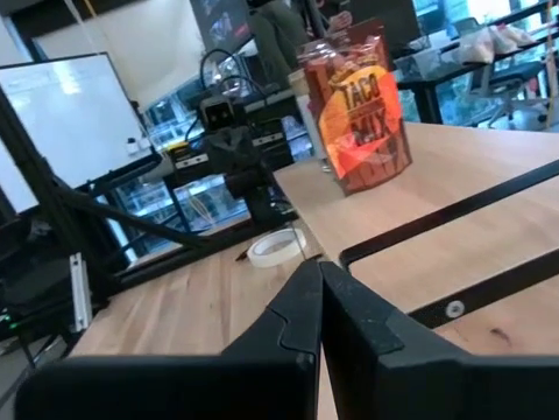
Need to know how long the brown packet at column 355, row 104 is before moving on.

12.4cm

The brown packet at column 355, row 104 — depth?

29.8cm

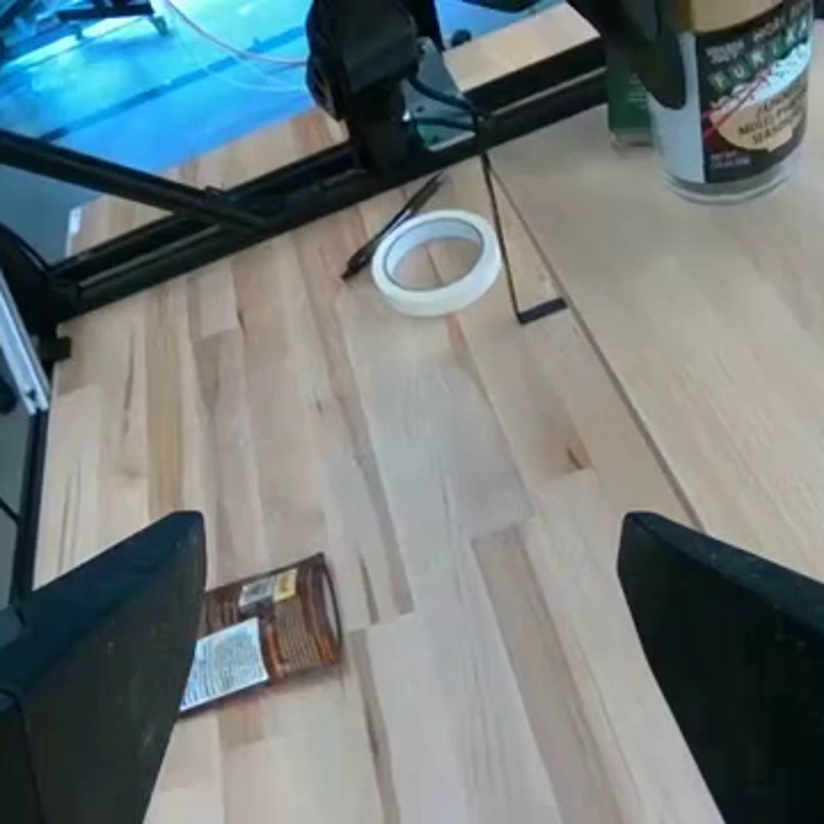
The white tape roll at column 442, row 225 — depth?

61.7cm

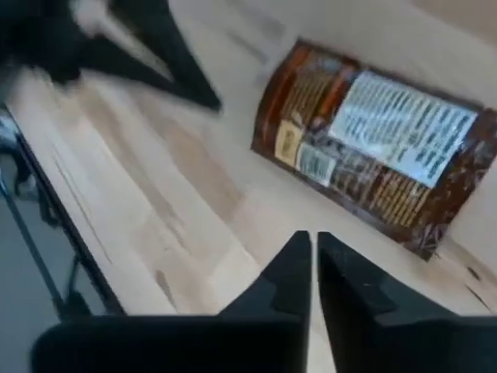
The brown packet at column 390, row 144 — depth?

18.3cm

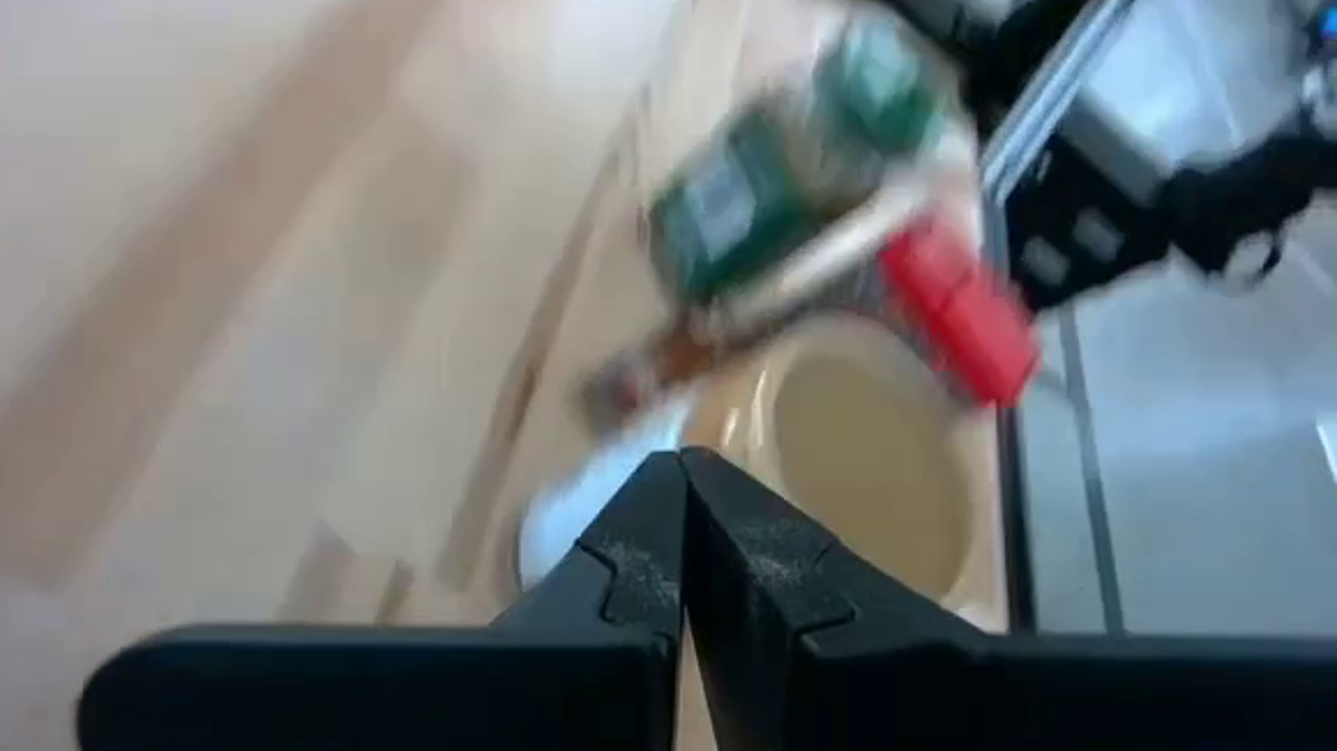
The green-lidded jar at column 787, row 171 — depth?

23.5cm

